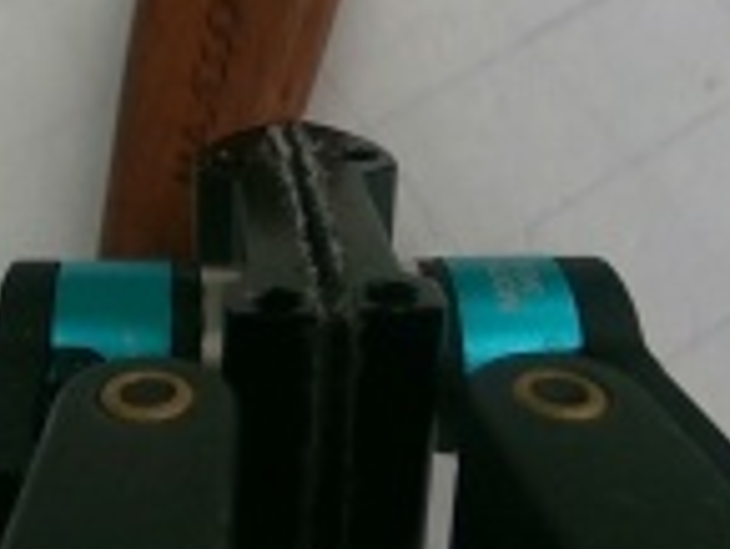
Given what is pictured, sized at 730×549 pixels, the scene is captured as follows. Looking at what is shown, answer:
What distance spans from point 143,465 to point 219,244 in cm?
3.2

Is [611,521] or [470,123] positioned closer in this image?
[611,521]

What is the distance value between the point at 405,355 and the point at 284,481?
0.039 ft

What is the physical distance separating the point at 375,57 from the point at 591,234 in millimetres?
32

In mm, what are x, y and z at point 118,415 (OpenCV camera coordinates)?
(-15, 9, 65)

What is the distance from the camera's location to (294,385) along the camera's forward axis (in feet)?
0.24

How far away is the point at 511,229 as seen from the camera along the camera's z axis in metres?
0.13

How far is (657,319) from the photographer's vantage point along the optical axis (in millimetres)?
124

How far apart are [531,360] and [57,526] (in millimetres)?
32

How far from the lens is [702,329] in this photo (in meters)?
0.12

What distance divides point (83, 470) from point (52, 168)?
0.07 m

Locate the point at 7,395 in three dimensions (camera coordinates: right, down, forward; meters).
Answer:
(-0.025, 0.008, 0.074)

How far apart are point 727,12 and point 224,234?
0.258 feet

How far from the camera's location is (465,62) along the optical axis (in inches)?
5.21

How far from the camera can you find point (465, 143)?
0.13m

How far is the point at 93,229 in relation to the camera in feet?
0.39

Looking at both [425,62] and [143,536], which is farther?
[425,62]

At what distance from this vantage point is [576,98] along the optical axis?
13.2cm

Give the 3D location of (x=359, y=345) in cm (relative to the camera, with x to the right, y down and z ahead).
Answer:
(-0.1, 0.5, 7.4)

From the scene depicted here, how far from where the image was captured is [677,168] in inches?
5.14

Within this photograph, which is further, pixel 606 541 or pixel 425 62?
pixel 425 62

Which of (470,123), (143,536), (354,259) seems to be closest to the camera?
(143,536)

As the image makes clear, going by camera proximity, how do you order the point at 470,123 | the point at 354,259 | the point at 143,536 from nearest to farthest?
the point at 143,536, the point at 354,259, the point at 470,123
